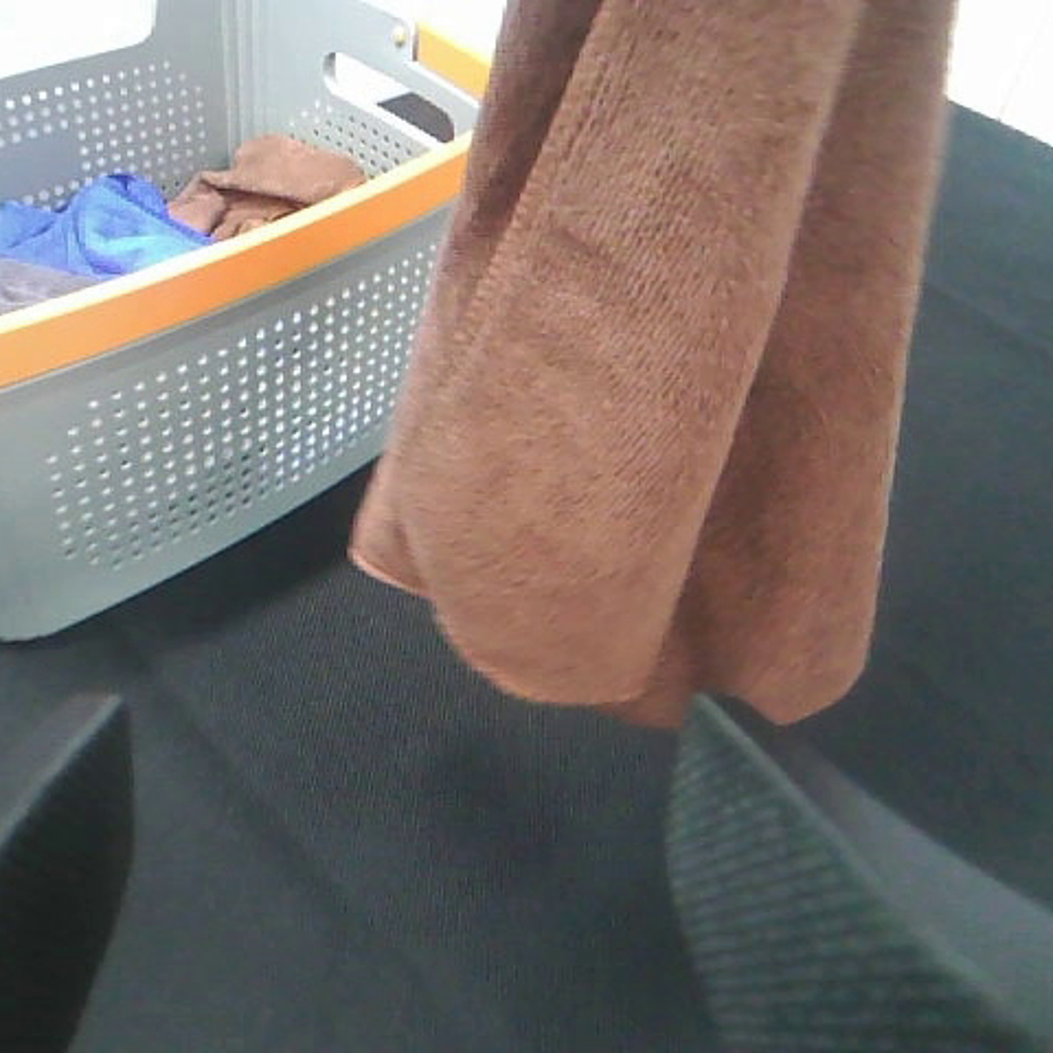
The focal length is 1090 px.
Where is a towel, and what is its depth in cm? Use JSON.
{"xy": [277, 176], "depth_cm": 69.5}
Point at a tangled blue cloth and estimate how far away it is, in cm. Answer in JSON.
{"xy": [117, 229], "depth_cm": 65.0}
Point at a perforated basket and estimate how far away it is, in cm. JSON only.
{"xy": [42, 459], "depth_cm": 42.0}
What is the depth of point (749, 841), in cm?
10.2
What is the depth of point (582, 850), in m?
0.466
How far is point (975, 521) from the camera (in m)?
0.627
